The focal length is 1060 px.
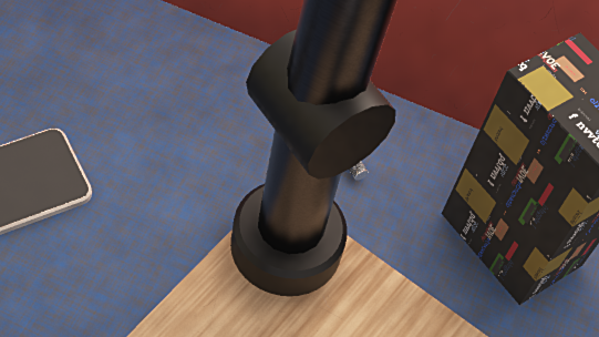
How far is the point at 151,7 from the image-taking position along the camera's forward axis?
0.896 metres

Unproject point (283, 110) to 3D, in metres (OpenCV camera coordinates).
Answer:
(-0.009, -0.033, 0.612)

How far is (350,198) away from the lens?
814mm

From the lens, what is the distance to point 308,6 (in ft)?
1.828

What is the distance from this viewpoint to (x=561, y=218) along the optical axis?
694 millimetres

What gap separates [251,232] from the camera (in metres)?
0.743

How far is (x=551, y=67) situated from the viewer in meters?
0.680

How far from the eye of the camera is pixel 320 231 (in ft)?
2.383

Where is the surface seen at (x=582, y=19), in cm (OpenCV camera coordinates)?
(21.7, -11.4, 83.9)

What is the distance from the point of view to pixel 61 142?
79.9 cm

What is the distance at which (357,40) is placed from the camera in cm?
55.6

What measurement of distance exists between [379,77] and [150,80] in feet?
0.762

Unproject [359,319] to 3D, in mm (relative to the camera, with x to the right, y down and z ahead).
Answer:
(42, 107, 755)

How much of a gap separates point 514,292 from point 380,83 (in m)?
0.280
